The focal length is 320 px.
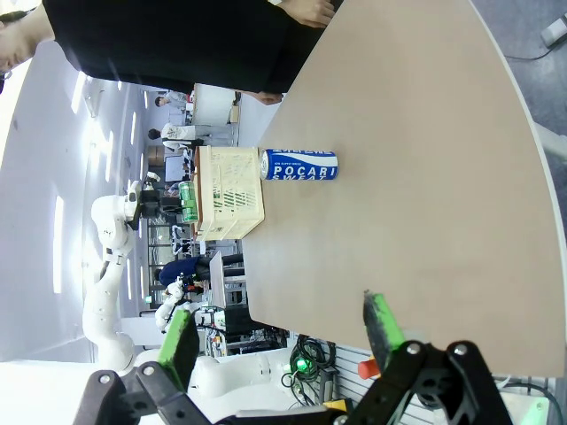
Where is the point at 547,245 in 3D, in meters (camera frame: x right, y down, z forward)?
(0.232, 0.023, 0.219)

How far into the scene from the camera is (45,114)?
278.0 centimetres

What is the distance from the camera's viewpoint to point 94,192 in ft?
14.378

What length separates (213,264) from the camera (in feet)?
12.461

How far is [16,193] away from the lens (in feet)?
7.263

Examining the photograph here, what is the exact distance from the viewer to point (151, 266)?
18.174 ft

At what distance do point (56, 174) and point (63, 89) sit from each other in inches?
44.74

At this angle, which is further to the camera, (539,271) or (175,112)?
(175,112)

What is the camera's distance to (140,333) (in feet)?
18.123

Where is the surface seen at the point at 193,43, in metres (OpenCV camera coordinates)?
(-0.236, -0.445, 0.705)

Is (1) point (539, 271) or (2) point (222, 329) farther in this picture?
(2) point (222, 329)

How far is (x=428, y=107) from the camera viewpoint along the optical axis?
0.356 metres

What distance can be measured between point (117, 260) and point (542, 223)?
1.108 meters

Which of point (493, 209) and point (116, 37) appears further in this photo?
point (116, 37)

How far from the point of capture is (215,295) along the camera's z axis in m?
3.578

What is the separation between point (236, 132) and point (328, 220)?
229.99 inches

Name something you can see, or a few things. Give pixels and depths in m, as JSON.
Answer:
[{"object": "blue can", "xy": [299, 166], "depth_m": 0.514}]

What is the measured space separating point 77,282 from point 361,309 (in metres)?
4.262
